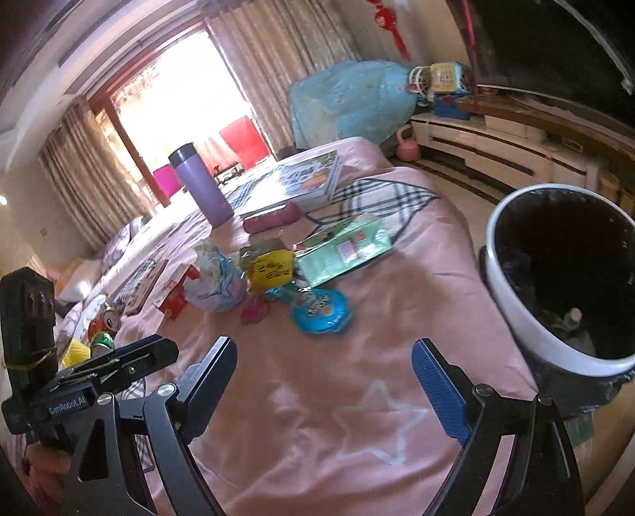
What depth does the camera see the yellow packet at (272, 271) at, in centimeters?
About 22.5 centimeters
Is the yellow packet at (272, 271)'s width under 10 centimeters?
Yep
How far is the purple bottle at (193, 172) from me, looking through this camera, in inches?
About 16.7 inches
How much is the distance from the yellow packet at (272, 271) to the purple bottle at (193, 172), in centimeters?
About 35.8 centimeters
